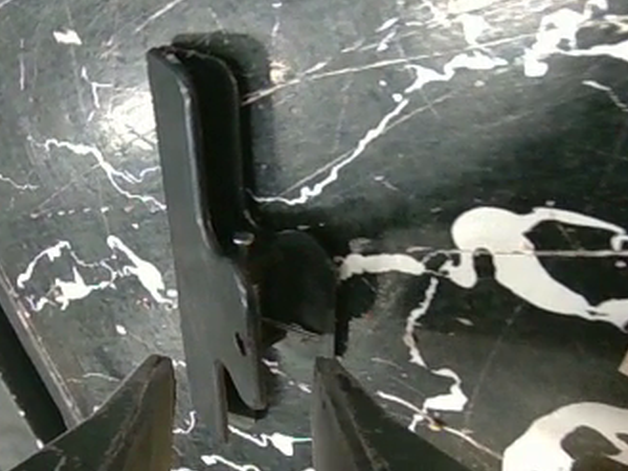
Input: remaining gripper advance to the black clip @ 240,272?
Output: 0.5 inches.
